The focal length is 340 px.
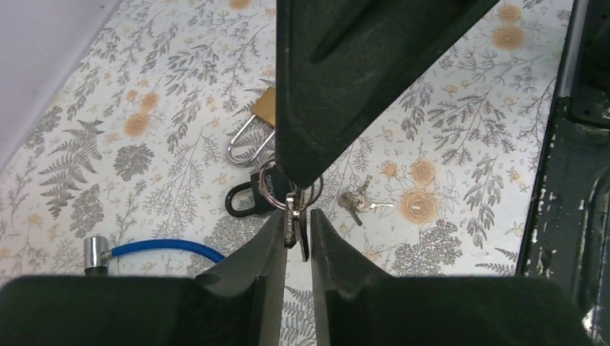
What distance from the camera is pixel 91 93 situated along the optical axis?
1.781ft

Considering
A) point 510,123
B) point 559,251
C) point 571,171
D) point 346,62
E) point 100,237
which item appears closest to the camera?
point 346,62

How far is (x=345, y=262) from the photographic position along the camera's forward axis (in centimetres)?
8.8

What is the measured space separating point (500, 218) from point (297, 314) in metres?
0.242

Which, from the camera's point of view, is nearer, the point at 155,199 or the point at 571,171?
the point at 571,171

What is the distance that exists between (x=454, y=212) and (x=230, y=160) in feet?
0.925

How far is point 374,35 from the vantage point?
0.090 metres

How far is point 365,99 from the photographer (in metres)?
0.093

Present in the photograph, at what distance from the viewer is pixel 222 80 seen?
19.73 inches

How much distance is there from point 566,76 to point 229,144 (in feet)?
1.408

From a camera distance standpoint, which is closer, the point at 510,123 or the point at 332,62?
the point at 332,62

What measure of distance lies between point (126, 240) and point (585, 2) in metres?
0.670

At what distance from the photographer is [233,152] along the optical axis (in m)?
0.453

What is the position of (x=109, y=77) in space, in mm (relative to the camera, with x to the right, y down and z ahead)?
(-320, -157, 549)

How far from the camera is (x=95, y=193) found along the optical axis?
472 mm

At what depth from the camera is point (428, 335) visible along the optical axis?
3.1 cm

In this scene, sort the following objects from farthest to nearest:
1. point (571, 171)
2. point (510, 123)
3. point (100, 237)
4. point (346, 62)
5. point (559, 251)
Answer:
point (100, 237)
point (510, 123)
point (571, 171)
point (559, 251)
point (346, 62)

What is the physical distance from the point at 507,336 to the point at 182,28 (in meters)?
0.624

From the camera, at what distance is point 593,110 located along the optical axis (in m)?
0.376

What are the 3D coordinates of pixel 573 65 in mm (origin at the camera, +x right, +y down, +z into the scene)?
(326, -130, 408)

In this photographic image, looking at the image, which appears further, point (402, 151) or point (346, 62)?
point (402, 151)

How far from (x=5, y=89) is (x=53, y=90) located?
2.46 inches

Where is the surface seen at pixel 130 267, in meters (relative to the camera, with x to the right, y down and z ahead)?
(-0.218, 0.118, 0.422)
